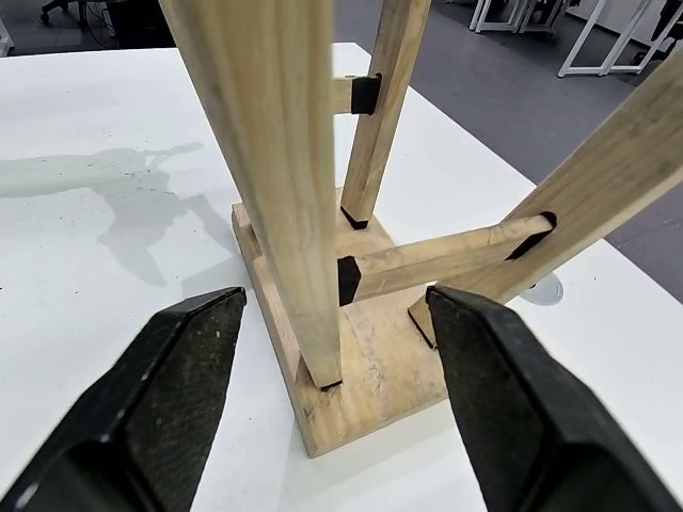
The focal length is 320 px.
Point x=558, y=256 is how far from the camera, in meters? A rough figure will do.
0.15 meters
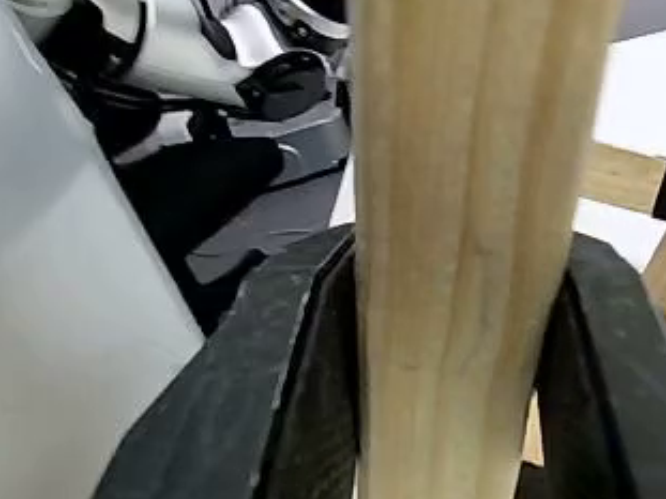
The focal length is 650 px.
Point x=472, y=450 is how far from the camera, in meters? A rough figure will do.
0.09 meters
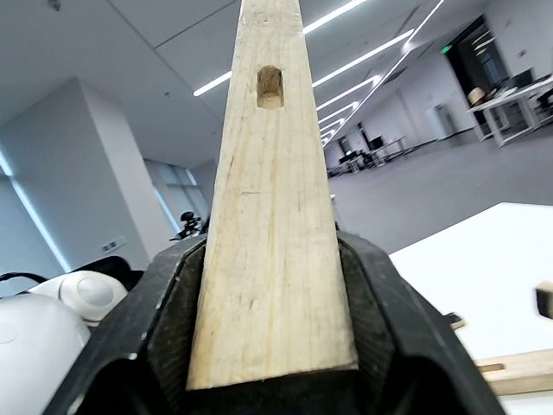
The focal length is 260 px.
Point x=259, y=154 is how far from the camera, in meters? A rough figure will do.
0.10 meters
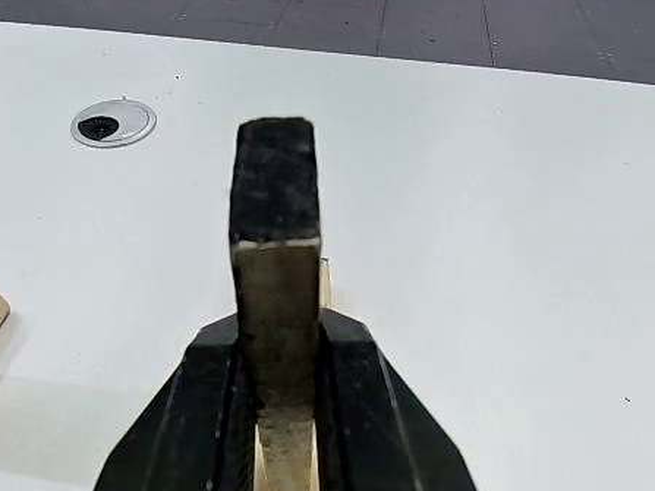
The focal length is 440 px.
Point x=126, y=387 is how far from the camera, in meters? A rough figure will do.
0.18 meters
